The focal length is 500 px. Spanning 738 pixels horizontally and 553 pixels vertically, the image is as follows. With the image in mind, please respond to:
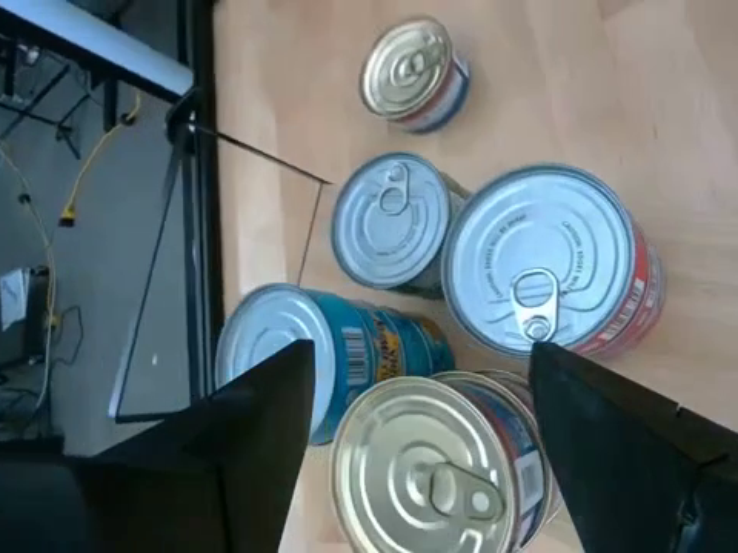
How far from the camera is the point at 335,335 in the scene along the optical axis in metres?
0.239

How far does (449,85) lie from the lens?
388mm

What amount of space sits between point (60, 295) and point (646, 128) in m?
3.350

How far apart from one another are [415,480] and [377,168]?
19.3cm

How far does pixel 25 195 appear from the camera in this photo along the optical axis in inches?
139.57

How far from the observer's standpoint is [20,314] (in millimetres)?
2980

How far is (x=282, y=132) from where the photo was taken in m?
0.545

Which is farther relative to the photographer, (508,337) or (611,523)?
(508,337)

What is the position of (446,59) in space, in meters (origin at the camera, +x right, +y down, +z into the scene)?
(0.059, -0.166, 0.379)

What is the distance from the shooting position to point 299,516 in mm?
448

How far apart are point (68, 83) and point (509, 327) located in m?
4.034

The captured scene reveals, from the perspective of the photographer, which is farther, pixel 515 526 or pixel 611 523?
pixel 515 526

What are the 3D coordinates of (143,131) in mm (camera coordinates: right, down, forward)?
(-1208, -780, 2688)

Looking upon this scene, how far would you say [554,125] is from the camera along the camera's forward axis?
0.361 m

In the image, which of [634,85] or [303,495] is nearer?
[634,85]

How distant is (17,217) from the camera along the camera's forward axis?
3564mm

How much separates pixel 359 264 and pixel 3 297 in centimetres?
364.9
